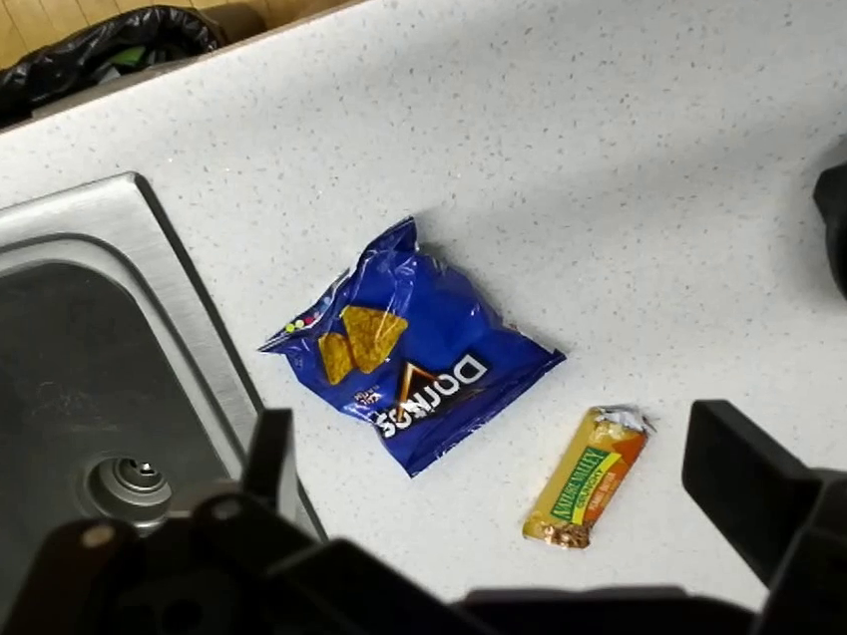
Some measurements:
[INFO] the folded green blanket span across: no folded green blanket in view
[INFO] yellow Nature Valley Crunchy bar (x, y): <587, 477>
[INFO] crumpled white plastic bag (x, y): not in the image
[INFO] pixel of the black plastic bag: <47, 79>
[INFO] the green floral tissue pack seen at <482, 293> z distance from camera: not found
